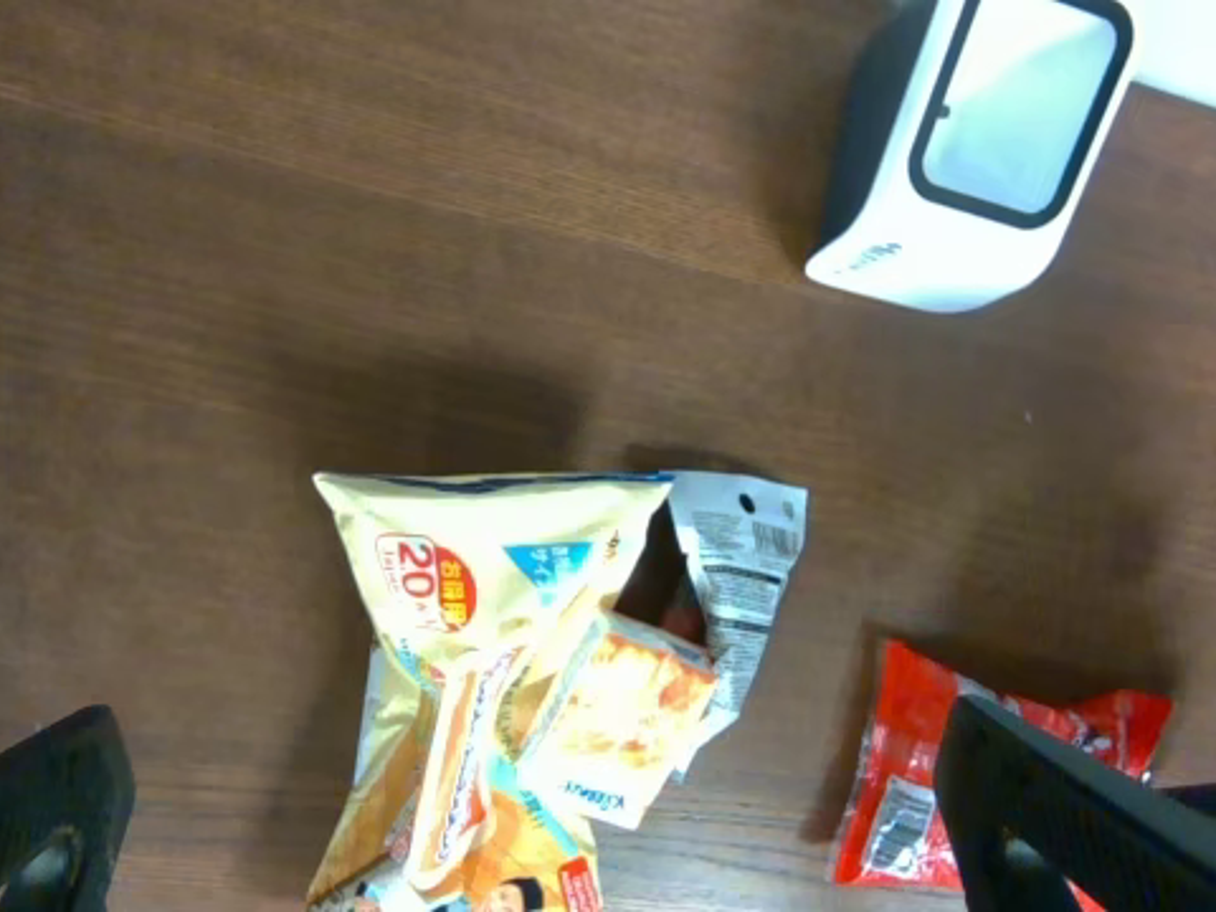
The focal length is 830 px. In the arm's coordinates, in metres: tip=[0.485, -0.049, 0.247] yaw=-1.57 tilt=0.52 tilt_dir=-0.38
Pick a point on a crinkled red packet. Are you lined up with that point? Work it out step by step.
Crinkled red packet: at (895, 852)
Where the gripper would land: (422, 571)
Error right in the image ~ 0.228 m
Error up in the image ~ -0.144 m
Image right, in the arm's axes = (cos(yaw), sin(yaw)) = (cos(-1.57), sin(-1.57)) = (0.001, -1.000)
Image up, in the arm's axes = (-sin(yaw), cos(yaw)) = (1.000, 0.001)
Move = error right * image right + error up * image up = 0.228 * (0.001, -1.000) + (-0.144) * (1.000, 0.001) = (-0.144, -0.228) m
Target = tip + move = (0.485, -0.049) + (-0.144, -0.228) = (0.341, -0.277) m
Length of the move = sqrt((-0.144)**2 + (-0.228)**2) = 0.270 m
Lined up (within 0.02 m)? 0.270 >= 0.02, so no
